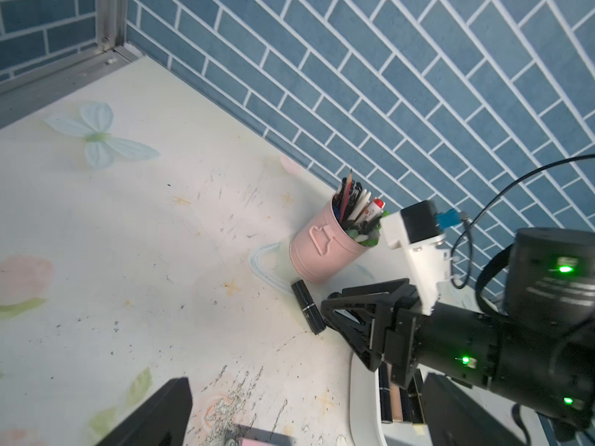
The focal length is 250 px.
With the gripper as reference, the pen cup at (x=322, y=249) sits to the right.
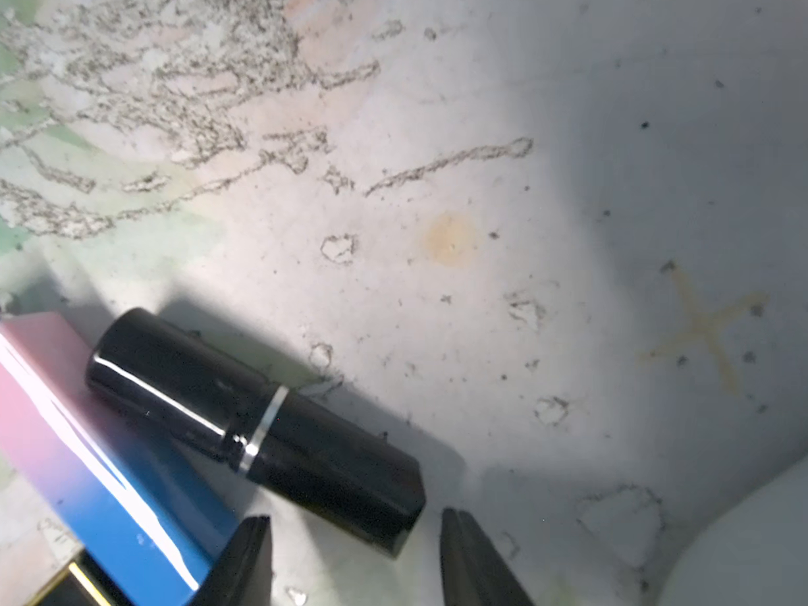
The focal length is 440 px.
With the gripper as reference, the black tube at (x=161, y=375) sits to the left.
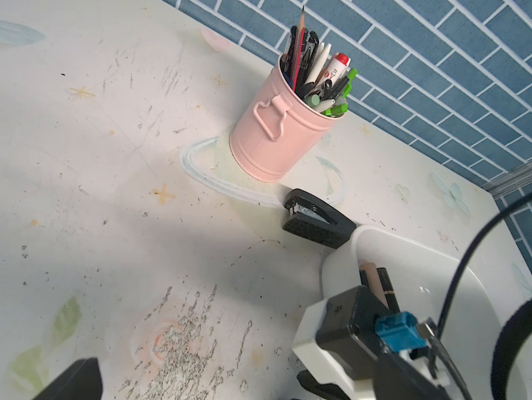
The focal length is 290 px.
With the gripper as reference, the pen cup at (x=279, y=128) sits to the right.
